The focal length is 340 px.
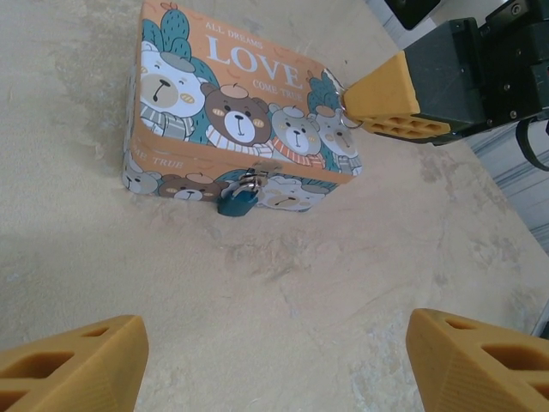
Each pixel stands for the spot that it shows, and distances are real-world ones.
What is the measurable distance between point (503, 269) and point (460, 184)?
0.449 feet

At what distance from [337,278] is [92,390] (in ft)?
0.837

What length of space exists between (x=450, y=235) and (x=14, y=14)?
1.665 ft

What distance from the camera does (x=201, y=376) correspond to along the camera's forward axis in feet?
0.682

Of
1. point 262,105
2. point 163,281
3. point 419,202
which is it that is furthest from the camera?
point 419,202

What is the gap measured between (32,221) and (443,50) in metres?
0.260

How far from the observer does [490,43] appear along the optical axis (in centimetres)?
19.2

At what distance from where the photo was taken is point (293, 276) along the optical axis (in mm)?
279

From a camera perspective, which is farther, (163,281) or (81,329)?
(163,281)

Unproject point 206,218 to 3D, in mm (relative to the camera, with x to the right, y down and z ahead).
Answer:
(-51, 11, 263)

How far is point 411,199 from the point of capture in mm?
427

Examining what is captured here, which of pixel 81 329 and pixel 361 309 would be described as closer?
pixel 81 329

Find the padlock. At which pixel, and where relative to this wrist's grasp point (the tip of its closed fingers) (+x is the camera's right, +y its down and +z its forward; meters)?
(238,202), offset (-0.026, -0.035, 0.166)

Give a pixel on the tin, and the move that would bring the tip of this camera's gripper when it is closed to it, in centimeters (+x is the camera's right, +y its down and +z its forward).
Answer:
(241,86), offset (-2.2, -12.0, 15.0)

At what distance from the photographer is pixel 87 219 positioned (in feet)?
0.713

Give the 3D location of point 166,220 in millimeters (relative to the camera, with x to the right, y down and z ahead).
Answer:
(-76, 12, 245)

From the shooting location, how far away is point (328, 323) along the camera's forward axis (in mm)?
275

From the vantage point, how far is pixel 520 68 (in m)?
0.173

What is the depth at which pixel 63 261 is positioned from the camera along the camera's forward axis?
0.199 metres
